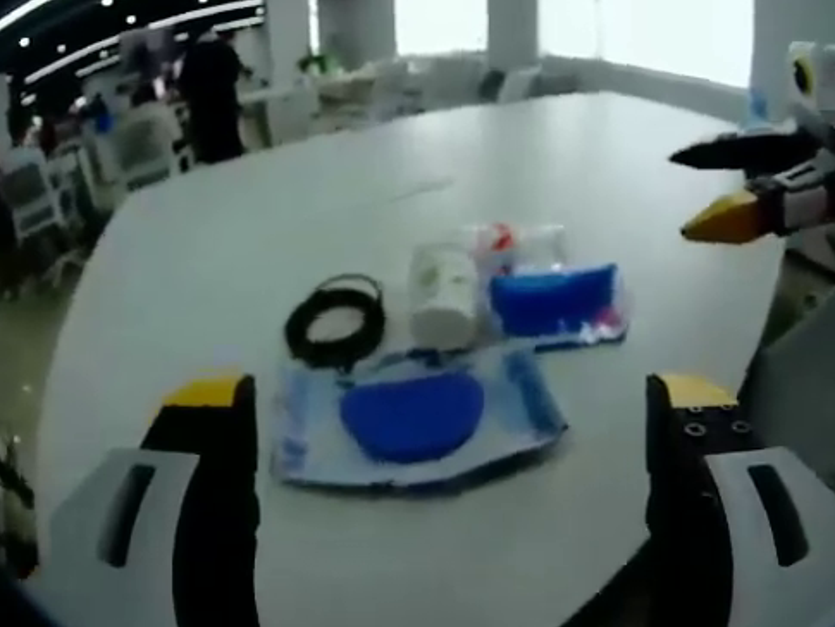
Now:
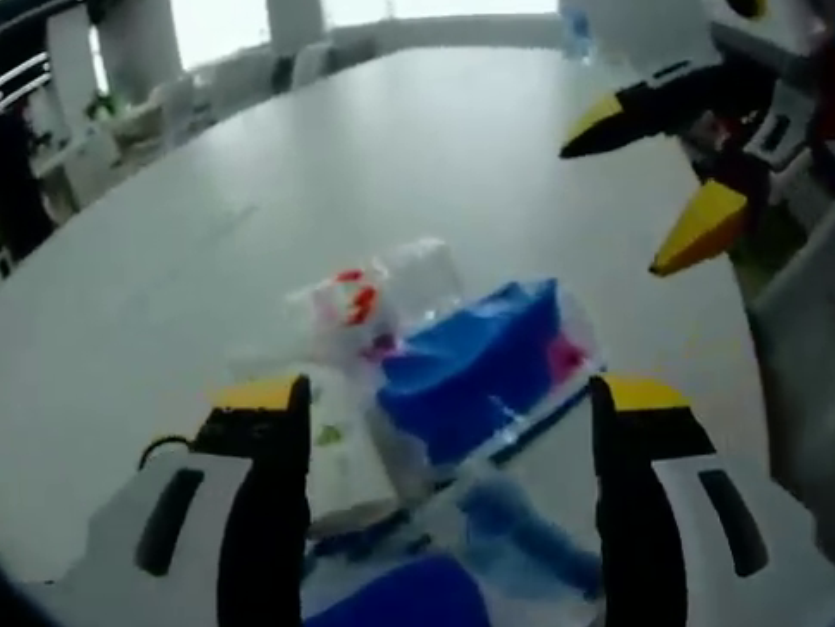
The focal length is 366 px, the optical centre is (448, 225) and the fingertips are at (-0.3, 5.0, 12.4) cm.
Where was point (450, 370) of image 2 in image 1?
[533, 286]
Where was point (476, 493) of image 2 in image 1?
[515, 354]
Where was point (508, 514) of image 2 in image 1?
[522, 367]
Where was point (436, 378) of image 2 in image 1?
[524, 287]
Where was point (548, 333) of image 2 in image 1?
[601, 295]
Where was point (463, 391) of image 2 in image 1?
[536, 302]
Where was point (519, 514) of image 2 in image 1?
[530, 370]
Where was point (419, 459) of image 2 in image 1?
[494, 326]
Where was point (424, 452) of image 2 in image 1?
[499, 324]
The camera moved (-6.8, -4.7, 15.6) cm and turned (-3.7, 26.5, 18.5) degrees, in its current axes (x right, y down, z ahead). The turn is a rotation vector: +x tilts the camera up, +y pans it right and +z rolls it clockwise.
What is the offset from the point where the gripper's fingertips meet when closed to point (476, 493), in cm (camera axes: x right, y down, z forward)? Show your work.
Match in image 1: (515, 354)
Lens distortion: too large to triangulate
Depth by eye ≈ 14.7 cm
Right of the camera ≈ 1.4 cm
Down from the camera ≈ 13.4 cm
From the fingertips = (right, down, depth) − fingertips = (1.4, 13.4, 14.7) − (-0.3, 5.0, 12.4) = (1.7, 8.4, 2.3) cm
Is that point where the fingertips would close? no
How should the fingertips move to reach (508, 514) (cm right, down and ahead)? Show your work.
Match in image 1: (522, 367)
Lens distortion: too large to triangulate
Depth by eye ≈ 13.5 cm
Right of the camera ≈ 2.9 cm
Down from the camera ≈ 14.0 cm
From the fingertips = (right, down, depth) − fingertips = (2.9, 14.0, 13.5) − (-0.3, 5.0, 12.4) = (3.2, 9.0, 1.1) cm
Is that point where the fingertips would close? no
